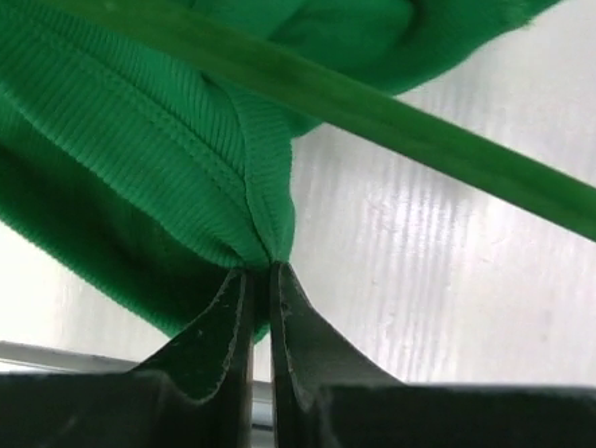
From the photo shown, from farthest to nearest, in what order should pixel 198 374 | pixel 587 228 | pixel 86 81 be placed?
1. pixel 86 81
2. pixel 587 228
3. pixel 198 374

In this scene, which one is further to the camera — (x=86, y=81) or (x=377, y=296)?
(x=377, y=296)

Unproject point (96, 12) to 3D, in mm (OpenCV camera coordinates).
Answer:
(-40, -41, 100)

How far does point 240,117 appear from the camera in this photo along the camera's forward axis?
0.14 meters

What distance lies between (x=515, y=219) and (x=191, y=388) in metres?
0.13

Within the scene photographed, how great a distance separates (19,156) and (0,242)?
39 mm

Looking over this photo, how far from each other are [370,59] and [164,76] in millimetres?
61

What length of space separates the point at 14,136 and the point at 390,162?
111 millimetres

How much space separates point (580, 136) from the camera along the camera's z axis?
0.17m

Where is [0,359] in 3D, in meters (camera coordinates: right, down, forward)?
(-0.101, 0.046, 0.176)

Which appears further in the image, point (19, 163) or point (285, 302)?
point (19, 163)

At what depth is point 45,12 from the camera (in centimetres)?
12.1

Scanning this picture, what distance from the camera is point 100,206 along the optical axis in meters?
0.15

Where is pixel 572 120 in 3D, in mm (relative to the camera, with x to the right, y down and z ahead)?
(86, -33, 166)

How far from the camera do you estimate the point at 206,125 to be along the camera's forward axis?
136 millimetres

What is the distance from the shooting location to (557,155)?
168 millimetres

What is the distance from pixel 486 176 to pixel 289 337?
0.05 metres

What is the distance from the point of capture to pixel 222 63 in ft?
0.34

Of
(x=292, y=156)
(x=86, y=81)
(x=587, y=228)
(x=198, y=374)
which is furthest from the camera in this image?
(x=292, y=156)

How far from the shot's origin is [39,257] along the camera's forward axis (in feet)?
0.56

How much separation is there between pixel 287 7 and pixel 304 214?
0.206ft

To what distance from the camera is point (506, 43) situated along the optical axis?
0.531ft
